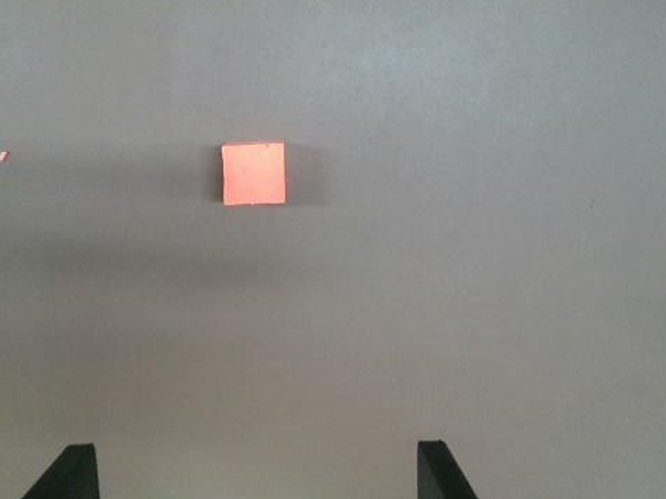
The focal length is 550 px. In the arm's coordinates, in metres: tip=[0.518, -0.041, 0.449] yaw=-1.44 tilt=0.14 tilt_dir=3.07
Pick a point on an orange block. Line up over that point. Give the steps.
Orange block: at (252, 165)
Going straight down, the gripper lands at: (292, 202)
Offset right in the picture ≈ -0.037 m
Offset up in the picture ≈ 0.048 m
Picture right, in the arm's axes = (cos(yaw), sin(yaw)) = (cos(-1.44), sin(-1.44)) = (0.130, -0.991)
Picture up, in the arm's axes = (-sin(yaw), cos(yaw)) = (0.991, 0.130)
Move = offset right * picture right + offset up * picture up = -0.037 * (0.130, -0.991) + 0.048 * (0.991, 0.130) = (0.043, 0.043) m
Target = tip + move = (0.518, -0.041) + (0.043, 0.043) = (0.561, 0.002) m
Length of the move = sqrt(0.043^2 + 0.043^2) = 0.061 m
Lined up before the move (within 0.02 m)? 0.061 >= 0.02, so no
